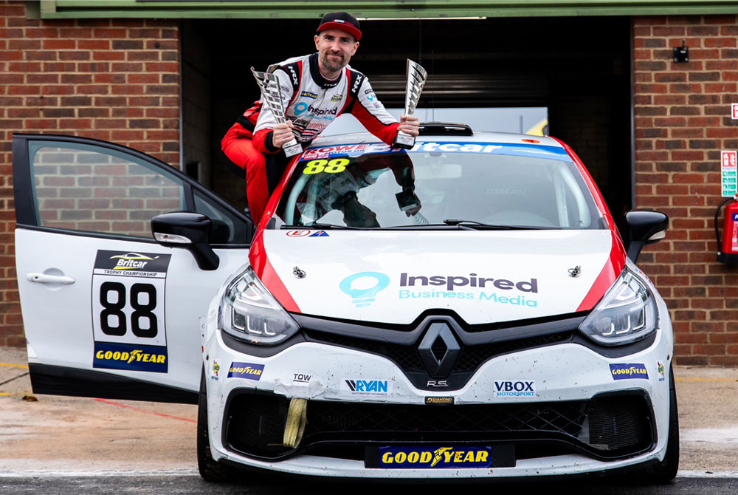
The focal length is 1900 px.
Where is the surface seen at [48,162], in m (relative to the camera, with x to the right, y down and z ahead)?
(-1.66, -0.44, 9.89)

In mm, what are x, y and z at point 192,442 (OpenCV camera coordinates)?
(-967, 1068, 10422)

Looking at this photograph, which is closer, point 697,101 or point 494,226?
point 494,226

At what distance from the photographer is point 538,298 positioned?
683 cm

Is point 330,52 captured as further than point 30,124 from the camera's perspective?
No

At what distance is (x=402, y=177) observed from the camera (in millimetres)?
9187

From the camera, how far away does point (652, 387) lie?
6750mm

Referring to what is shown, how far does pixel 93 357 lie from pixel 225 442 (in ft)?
9.19

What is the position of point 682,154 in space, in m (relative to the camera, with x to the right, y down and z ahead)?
(2.60, -0.77, 15.82)

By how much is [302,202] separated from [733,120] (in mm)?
7649

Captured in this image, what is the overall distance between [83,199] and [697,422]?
388 cm

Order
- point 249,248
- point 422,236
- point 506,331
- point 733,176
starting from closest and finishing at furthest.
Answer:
point 506,331, point 422,236, point 249,248, point 733,176

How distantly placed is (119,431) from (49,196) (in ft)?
6.15

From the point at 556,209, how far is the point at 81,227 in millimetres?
2645

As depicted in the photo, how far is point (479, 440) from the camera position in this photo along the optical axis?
6543 mm

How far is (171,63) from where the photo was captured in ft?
52.3

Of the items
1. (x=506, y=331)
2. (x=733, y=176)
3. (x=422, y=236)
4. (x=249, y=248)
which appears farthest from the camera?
(x=733, y=176)

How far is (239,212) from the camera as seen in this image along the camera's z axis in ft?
32.3

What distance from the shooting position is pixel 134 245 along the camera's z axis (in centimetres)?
962

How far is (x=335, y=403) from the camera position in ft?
21.6

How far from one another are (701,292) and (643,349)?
9154mm

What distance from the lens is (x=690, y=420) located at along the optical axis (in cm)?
1150

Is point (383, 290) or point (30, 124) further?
point (30, 124)
